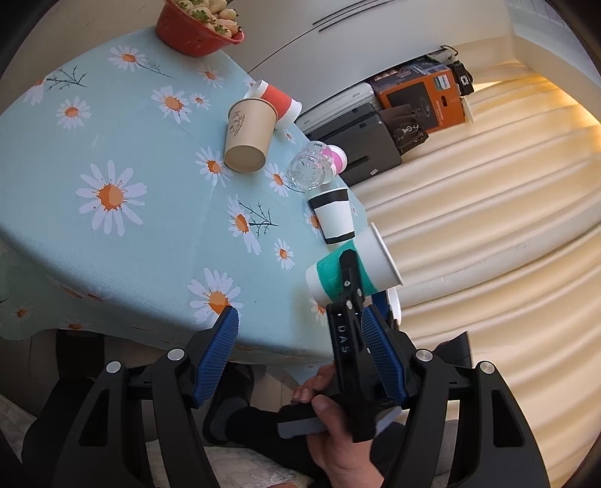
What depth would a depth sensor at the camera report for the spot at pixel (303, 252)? The spot at pixel (303, 252) lies at roughly 35.3 centimetres from the camera.
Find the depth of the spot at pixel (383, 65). Seen from the camera, the spot at pixel (383, 65) lies at a depth of 113.0 centimetres.
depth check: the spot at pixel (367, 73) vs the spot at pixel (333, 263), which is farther Of the pair the spot at pixel (367, 73) and the spot at pixel (333, 263), the one farther out is the spot at pixel (367, 73).
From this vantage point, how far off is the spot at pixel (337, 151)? The z-distance from the camera to the spot at pixel (337, 151) is 49.0 centimetres.
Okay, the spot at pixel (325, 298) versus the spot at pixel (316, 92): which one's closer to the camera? When the spot at pixel (325, 298) and the spot at pixel (316, 92) are compared by distance to the camera, the closer is the spot at pixel (325, 298).
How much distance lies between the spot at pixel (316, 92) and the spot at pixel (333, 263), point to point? The 3D distance between the spot at pixel (316, 92) and the spot at pixel (333, 263) comes to 159.8 centimetres.
